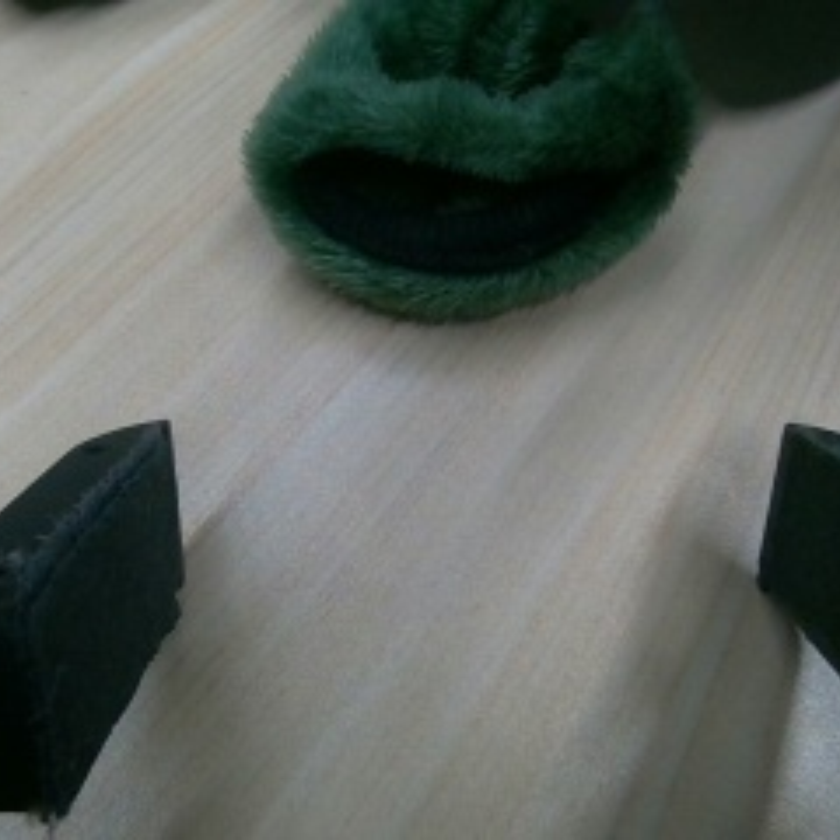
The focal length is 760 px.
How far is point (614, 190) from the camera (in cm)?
11.4
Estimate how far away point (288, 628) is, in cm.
10.0
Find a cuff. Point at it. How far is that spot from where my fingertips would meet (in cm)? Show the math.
Where the fingertips would meet: pixel (471, 470), depth ≈ 11.4 cm
Cuff: pixel (470, 148), depth ≈ 10.8 cm
Forward = object depth − fingertip depth = 10.8 − 11.4 = -0.6 cm
Right of the fingertips ≈ 0.0 cm
Down from the fingertips ≈ -4.6 cm
Distance = √(forward² + right² + down²) = √((-0.6)² + 0.0² + (-4.6)²) = 4.6 cm
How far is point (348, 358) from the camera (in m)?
0.120
